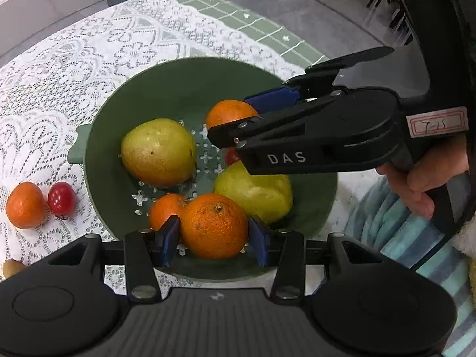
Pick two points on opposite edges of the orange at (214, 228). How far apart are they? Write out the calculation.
Real size ~ 4.0 cm
Opposite edges: (214, 194), (214, 259)
Size in pixels = 259 - 194 = 65 px
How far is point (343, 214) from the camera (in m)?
0.253
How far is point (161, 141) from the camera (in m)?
0.197
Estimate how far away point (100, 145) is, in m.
0.178
